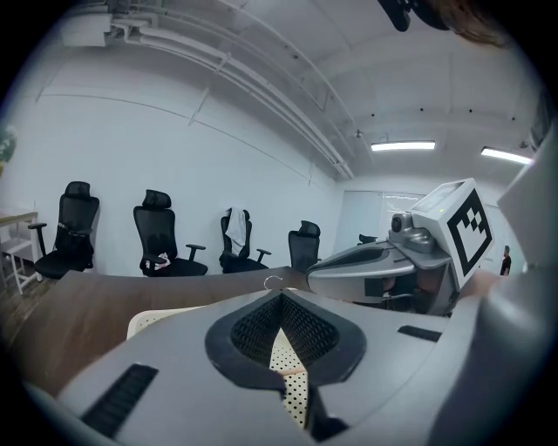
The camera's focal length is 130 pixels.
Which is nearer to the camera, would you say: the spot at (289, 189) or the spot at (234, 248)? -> The spot at (234, 248)
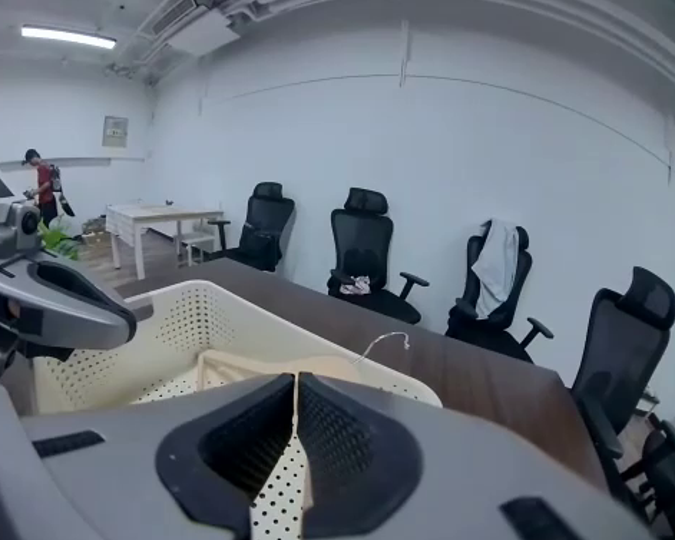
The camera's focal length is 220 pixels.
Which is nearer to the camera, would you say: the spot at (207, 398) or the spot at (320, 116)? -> The spot at (207, 398)
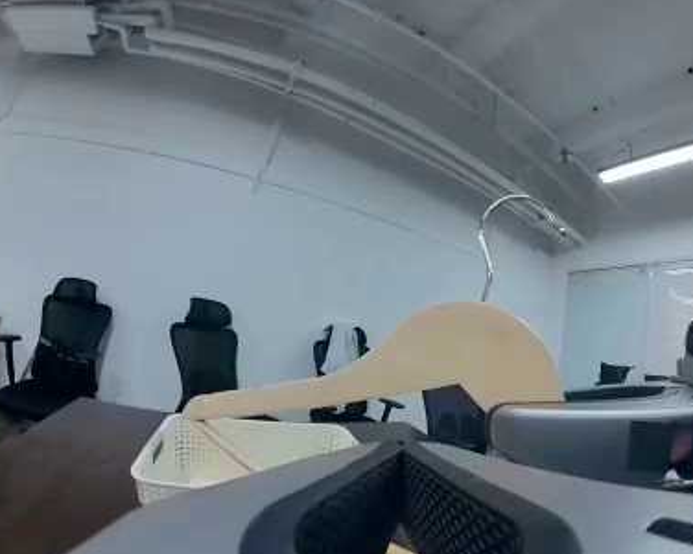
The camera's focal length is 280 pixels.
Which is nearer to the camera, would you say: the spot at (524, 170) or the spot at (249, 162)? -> The spot at (249, 162)
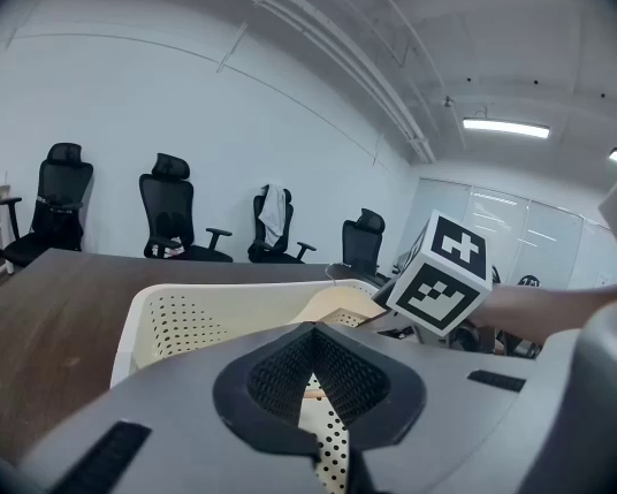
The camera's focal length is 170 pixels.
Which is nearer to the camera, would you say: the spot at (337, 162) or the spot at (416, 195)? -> The spot at (337, 162)
